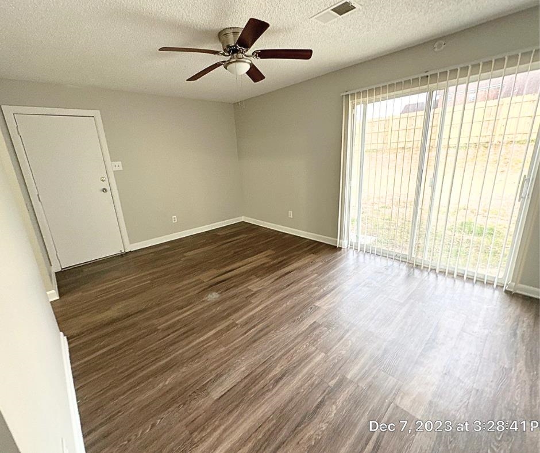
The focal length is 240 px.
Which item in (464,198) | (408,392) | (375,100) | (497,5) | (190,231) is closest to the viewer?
(408,392)

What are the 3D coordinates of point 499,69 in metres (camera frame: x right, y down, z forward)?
(1.98, -1.35, 2.10)

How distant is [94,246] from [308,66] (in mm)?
3861

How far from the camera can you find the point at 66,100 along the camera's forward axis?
314 centimetres

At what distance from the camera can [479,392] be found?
143cm

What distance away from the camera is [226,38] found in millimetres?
2000

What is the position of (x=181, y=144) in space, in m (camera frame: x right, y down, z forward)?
(-1.53, -1.43, 4.20)

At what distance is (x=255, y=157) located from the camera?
4.60 metres

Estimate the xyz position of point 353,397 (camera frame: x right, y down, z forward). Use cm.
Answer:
(50, 102, 144)

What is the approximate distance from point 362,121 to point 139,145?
3.28 meters

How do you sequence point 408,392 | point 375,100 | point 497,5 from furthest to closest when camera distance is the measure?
point 375,100, point 497,5, point 408,392

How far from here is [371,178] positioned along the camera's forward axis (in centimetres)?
312

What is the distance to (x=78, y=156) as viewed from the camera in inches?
131

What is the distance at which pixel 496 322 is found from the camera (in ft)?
6.47

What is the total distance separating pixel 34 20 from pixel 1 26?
27cm

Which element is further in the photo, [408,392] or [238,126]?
[238,126]

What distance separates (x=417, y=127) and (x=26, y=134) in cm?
458

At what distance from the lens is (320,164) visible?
11.9 feet

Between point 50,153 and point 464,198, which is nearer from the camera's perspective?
point 464,198

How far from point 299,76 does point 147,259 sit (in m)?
3.35

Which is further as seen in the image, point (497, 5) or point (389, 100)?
point (389, 100)

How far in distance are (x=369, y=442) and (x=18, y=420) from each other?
1.42 m

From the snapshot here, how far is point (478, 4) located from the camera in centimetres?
183
